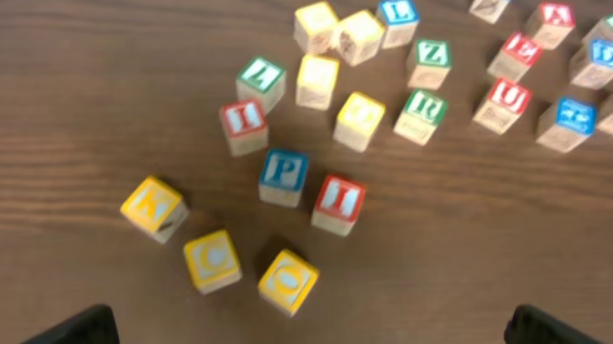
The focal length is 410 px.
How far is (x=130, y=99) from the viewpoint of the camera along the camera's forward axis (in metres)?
0.349

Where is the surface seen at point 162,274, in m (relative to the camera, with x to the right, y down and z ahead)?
(-0.103, 0.073, 0.287)

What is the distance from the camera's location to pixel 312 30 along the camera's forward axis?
357 millimetres

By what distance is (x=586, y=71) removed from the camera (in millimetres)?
375

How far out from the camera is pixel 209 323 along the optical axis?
0.275m

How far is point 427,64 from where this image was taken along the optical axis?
0.350 meters

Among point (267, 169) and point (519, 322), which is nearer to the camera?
point (519, 322)

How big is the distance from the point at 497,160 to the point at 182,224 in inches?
10.46

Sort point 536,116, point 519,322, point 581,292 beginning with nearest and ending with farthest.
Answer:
point 519,322 → point 581,292 → point 536,116

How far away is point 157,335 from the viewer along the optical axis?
26.9 cm

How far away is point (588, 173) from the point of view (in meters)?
0.349

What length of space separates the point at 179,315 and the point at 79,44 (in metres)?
0.263

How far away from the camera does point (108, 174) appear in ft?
1.042

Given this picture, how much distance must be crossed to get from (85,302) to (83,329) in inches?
8.86

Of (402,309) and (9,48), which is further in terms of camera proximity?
(9,48)

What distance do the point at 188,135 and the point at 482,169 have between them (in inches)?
9.78

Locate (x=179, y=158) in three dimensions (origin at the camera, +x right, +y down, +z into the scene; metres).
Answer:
(-0.102, -0.011, 0.328)

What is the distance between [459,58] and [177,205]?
29.6 centimetres

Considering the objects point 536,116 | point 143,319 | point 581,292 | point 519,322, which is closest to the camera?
point 519,322

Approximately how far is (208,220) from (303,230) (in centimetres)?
7.2

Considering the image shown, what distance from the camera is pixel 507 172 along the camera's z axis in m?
0.344

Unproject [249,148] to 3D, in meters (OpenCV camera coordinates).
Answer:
(-0.046, -0.019, 0.328)

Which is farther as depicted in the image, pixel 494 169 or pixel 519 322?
pixel 494 169
